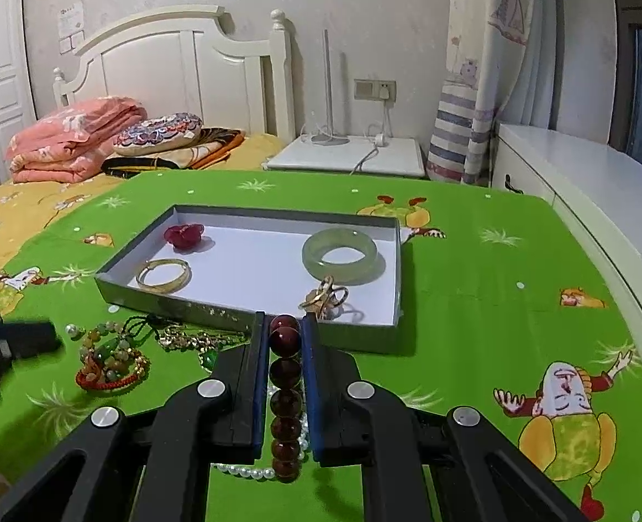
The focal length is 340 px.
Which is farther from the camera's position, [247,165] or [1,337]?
[247,165]

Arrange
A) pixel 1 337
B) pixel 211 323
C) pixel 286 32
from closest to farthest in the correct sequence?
pixel 1 337 < pixel 211 323 < pixel 286 32

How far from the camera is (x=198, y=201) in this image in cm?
50.5

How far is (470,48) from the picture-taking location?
82.6 cm

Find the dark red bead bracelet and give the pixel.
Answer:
(286, 395)

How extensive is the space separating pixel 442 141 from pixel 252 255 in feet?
2.918

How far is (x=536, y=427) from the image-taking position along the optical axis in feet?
0.621

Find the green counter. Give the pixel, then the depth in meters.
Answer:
(474, 318), 0.287 meters

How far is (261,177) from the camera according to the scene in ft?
1.894

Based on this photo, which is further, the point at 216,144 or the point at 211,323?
the point at 216,144

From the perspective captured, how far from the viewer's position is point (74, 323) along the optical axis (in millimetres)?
277

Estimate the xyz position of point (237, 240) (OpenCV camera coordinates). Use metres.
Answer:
(-0.098, -0.024, 0.396)

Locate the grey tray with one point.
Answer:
(247, 312)

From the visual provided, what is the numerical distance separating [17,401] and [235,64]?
1.461 metres

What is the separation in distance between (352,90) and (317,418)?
1427mm

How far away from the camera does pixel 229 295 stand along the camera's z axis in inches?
12.51

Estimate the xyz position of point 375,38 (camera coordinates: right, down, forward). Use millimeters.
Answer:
(242, -874, 1142)

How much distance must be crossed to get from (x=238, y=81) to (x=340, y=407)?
5.008ft

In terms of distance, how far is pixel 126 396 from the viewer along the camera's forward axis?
0.218m

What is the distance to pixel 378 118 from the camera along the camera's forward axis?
4.358 ft
